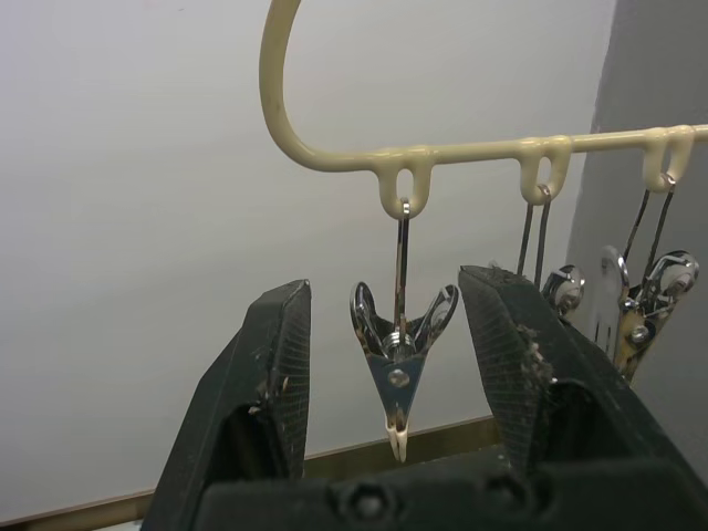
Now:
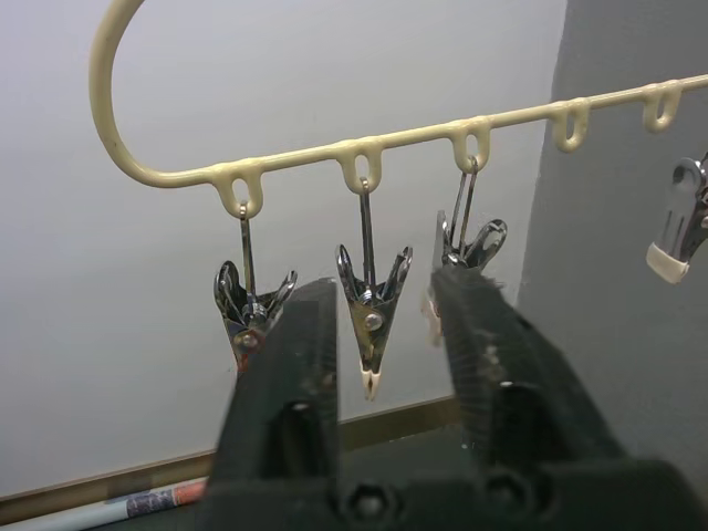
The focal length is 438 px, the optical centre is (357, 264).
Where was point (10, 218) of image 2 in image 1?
[54, 235]
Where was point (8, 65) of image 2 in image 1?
[59, 85]
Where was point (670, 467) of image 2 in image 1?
on the gripper
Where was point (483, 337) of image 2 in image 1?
on the gripper
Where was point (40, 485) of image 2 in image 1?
[70, 503]
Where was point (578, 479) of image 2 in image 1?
on the gripper
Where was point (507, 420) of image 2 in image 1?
on the gripper
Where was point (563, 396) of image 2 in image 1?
on the gripper
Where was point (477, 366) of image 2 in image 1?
on the gripper
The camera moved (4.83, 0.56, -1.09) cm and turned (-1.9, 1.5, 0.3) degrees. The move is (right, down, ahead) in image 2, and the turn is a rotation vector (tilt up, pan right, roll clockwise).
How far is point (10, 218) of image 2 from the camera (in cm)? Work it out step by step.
In image 1: (54, 235)
Lens distortion: too large to triangulate
Depth ≈ 65.4 cm
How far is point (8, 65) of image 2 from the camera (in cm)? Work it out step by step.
In image 1: (59, 85)
Lens distortion: too large to triangulate
Depth ≈ 59.5 cm
